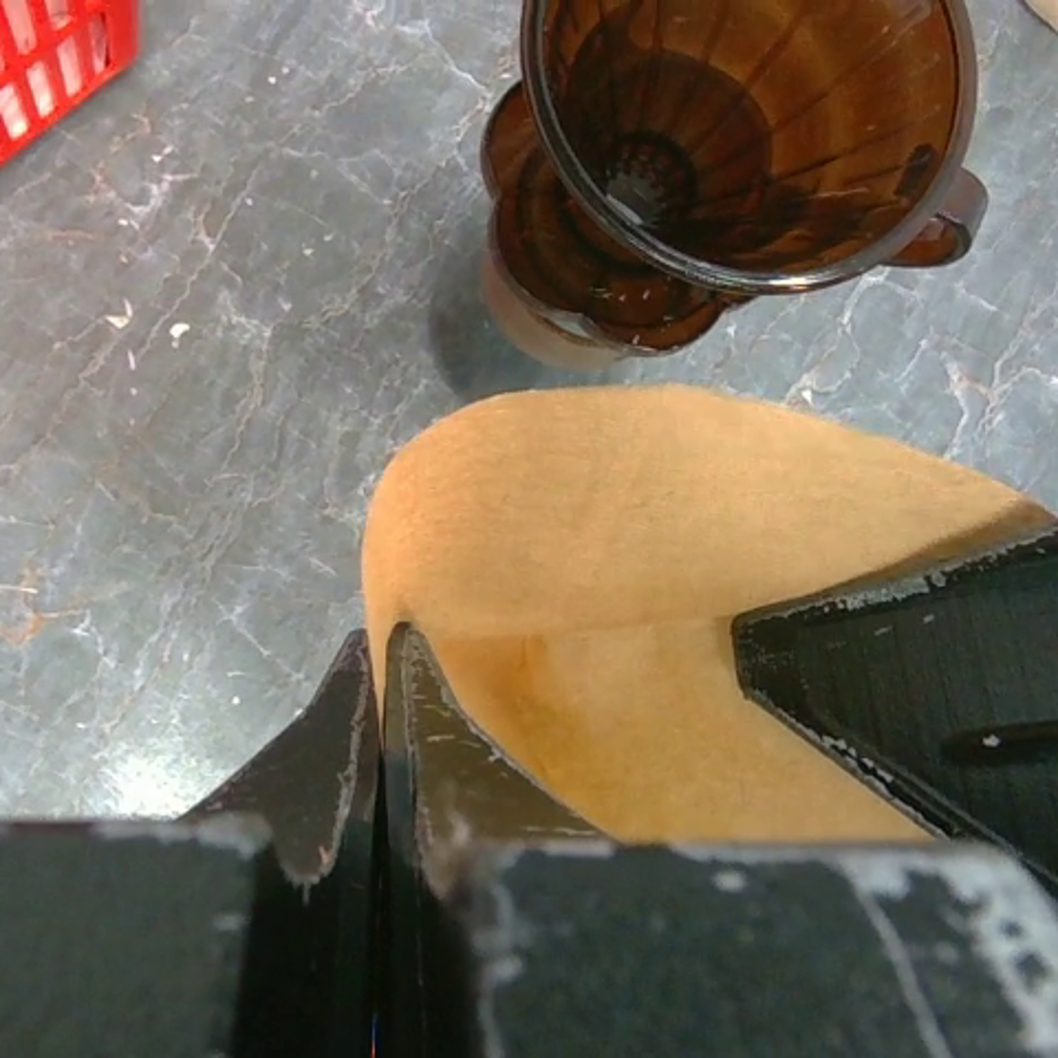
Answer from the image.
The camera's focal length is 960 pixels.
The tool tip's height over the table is 25 cm.
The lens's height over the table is 40 cm.
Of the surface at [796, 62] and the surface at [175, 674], the surface at [796, 62] is higher.
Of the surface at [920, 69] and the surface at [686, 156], the surface at [686, 156] is lower.
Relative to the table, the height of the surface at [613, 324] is 13 cm.
